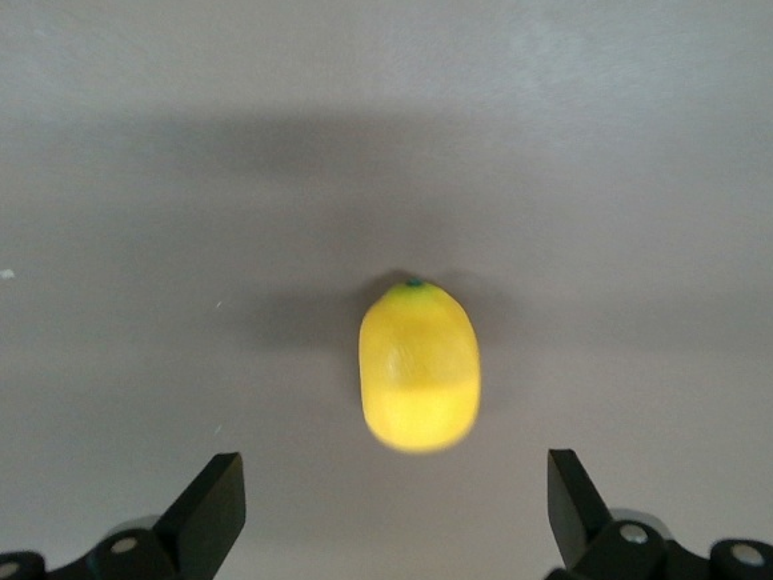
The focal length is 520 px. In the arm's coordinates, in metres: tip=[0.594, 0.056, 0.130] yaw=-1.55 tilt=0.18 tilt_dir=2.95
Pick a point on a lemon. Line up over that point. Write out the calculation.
Lemon: pixel (419, 355)
Spot straight below the gripper: (410, 357)
Gap right in the image: about 0.004 m
Gap up in the image: about 0.001 m
Image right, in the arm's axes = (cos(yaw), sin(yaw)) = (cos(-1.55), sin(-1.55)) = (0.021, -1.000)
Image up, in the arm's axes = (-sin(yaw), cos(yaw)) = (1.000, 0.021)
Move = gap right * image right + gap up * image up = 0.004 * (0.021, -1.000) + 0.001 * (1.000, 0.021) = (0.001, -0.004) m
New position = tip + move = (0.594, 0.056) + (0.001, -0.004) = (0.595, 0.052) m
Length of the move = sqrt(0.001^2 + (-0.004)^2) = 0.004 m
Already lined up (within 0.02 m)? 0.004 < 0.02, so yes
